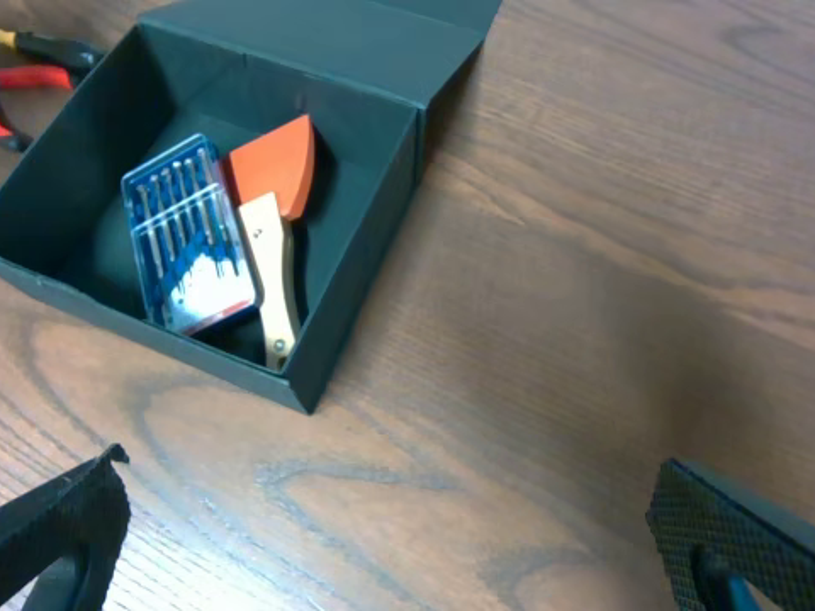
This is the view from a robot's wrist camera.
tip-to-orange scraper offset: 0.075 meters left / 0.006 meters up / 0.300 meters forward
